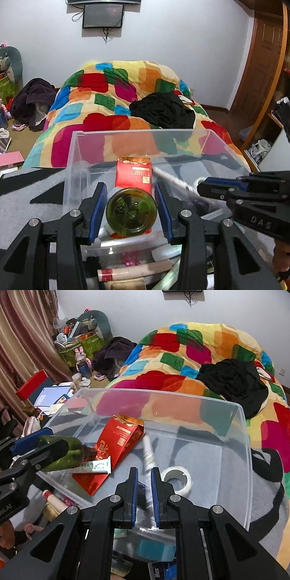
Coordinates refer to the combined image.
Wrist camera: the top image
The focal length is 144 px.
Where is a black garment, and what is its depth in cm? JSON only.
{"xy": [162, 110], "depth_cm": 62.5}
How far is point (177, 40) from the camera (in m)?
1.271
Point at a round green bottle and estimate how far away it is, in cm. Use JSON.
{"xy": [131, 212], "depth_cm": 9.9}
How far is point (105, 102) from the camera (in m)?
0.622
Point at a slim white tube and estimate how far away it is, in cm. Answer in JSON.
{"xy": [169, 180], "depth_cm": 22.5}
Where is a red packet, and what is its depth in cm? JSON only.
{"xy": [133, 173], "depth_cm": 21.5}
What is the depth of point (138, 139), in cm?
23.1
